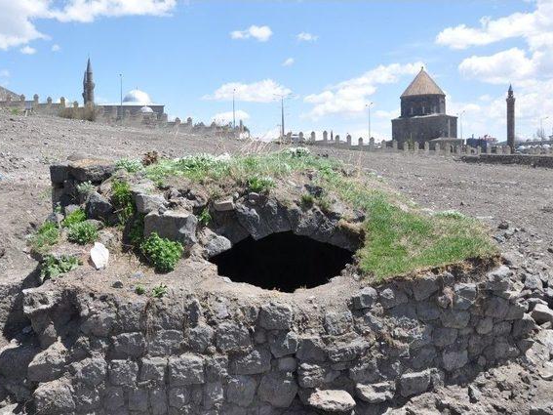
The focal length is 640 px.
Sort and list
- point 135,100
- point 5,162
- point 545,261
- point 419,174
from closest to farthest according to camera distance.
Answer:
point 545,261
point 5,162
point 419,174
point 135,100

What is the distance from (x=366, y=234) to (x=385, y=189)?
2239mm

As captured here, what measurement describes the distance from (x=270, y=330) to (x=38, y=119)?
2348cm

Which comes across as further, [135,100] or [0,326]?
[135,100]

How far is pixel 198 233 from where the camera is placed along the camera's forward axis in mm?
8103

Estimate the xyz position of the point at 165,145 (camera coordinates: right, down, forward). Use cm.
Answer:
(-454, -255, 2598)

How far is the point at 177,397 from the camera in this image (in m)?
6.75

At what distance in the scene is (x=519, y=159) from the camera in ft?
128

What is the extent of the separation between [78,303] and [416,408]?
13.2ft

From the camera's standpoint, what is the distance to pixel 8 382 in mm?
7050

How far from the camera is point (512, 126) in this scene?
72.2 meters

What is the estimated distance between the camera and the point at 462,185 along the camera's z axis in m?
22.7

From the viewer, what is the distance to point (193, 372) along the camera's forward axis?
22.2 ft

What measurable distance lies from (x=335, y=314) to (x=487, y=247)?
2446mm

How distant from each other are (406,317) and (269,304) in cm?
170

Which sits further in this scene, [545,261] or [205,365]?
[545,261]

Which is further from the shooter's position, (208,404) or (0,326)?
(0,326)

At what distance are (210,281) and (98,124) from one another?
27134 mm

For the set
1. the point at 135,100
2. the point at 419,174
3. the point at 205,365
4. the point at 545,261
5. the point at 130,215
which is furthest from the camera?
the point at 135,100

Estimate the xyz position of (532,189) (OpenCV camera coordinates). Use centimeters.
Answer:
(904, -62, 2264)

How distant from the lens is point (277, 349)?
6981mm

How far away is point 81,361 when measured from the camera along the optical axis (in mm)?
6588

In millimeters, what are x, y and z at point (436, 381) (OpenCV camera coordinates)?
(1912, 2075, 7638)
